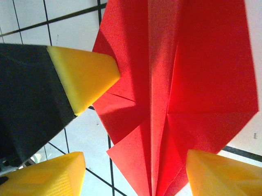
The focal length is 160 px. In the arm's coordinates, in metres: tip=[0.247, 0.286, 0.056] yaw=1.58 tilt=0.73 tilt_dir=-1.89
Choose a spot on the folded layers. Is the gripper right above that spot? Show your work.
Folded layers: at (163, 102)
Spot straight below the gripper: (161, 139)
Error right in the picture ≈ 0.001 m
Error up in the picture ≈ 0.027 m
Picture right, in the arm's axes = (cos(yaw), sin(yaw)) = (cos(1.58), sin(1.58)) = (-0.009, 1.000)
Picture up, in the arm's axes = (-sin(yaw), cos(yaw)) = (-1.000, -0.009)
Move = error right × picture right + error up × picture up = 0.001 × (-0.009, 1.000) + 0.027 × (-1.000, -0.009) = (-0.027, 0.001) m
Target = tip + move = (0.247, 0.286) + (-0.027, 0.001) = (0.220, 0.287) m
Distance to move = √((-0.027)² + 0.001²) = 0.027 m
Lined up (within 0.02 m)? 0.027 ≥ 0.02, so no
